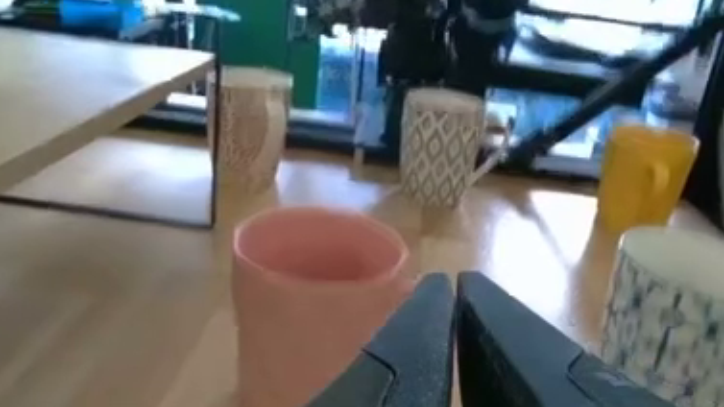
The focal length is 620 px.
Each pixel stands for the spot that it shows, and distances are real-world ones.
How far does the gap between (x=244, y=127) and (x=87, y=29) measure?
153.2 cm

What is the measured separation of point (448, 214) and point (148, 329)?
32.7 centimetres

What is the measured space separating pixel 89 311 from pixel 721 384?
375mm

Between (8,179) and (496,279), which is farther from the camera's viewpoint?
(496,279)

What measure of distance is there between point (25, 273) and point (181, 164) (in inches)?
9.95

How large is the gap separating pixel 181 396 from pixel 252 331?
0.265 ft

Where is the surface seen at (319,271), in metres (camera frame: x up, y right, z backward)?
(-0.037, -0.023, -0.342)

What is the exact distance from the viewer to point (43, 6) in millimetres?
1832

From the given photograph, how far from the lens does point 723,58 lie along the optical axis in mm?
682

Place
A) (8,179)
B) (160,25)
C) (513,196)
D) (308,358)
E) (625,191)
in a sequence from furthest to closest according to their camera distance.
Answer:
1. (160,25)
2. (513,196)
3. (625,191)
4. (308,358)
5. (8,179)

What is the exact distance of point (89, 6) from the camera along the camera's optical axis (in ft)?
6.21

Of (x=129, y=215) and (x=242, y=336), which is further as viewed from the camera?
(x=129, y=215)

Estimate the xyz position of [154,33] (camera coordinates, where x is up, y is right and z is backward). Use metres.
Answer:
(0.557, -0.676, -2.046)

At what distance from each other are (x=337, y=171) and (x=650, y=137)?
1.111 feet

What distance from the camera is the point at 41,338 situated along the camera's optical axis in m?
0.38

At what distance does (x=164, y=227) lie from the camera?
0.54m

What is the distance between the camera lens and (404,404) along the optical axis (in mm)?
62

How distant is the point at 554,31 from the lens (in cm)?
131.1

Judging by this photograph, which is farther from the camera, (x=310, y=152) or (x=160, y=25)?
(x=160, y=25)

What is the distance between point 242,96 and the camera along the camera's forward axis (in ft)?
1.94

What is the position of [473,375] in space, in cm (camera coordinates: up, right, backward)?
(-2.4, 1.6, -8.8)

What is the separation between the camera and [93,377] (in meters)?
0.36

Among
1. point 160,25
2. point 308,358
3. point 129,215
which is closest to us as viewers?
point 308,358
